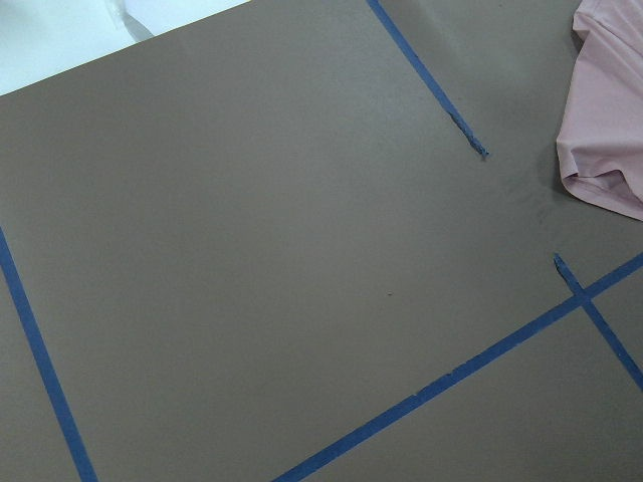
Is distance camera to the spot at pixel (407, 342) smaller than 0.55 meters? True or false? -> True
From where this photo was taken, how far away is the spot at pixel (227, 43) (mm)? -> Approximately 450 millimeters
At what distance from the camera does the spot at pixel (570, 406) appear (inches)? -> Approximately 14.5 inches
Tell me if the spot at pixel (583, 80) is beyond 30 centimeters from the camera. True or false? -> True
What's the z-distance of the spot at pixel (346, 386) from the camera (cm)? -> Approximately 36.2 centimeters
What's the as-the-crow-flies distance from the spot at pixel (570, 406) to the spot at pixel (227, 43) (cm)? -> Approximately 43.8 centimeters
